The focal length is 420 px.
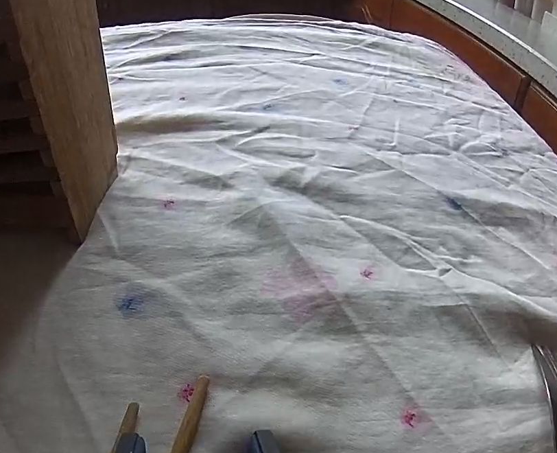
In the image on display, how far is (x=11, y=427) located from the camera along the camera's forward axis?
4.22 inches

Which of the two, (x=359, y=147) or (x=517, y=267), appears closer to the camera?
(x=517, y=267)

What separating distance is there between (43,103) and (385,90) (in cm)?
26.4

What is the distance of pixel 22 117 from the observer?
132mm

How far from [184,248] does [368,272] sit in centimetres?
7.7

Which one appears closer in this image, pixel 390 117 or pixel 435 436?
pixel 435 436

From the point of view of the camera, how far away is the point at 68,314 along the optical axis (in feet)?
0.473

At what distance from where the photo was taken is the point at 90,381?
124mm

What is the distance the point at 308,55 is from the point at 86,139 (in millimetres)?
255

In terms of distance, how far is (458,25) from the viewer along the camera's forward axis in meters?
0.548

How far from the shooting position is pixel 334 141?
0.250 meters

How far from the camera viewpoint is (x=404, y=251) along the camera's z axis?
0.605 ft

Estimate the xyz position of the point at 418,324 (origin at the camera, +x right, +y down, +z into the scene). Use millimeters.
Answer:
(55, 35, 155)

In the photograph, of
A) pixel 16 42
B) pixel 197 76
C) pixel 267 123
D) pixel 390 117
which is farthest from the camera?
pixel 197 76

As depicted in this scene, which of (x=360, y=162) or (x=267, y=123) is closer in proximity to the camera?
(x=360, y=162)

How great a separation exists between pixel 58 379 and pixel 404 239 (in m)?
0.156

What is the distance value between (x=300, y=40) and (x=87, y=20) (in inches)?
11.21

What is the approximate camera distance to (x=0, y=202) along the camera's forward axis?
0.159 m

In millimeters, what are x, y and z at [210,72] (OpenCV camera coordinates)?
(-48, -126, 324)

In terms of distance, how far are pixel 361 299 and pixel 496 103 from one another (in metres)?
0.306

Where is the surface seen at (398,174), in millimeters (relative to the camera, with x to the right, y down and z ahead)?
(67, -31, 230)

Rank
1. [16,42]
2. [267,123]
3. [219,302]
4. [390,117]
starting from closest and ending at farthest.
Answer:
1. [16,42]
2. [219,302]
3. [267,123]
4. [390,117]

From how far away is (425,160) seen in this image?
0.806ft
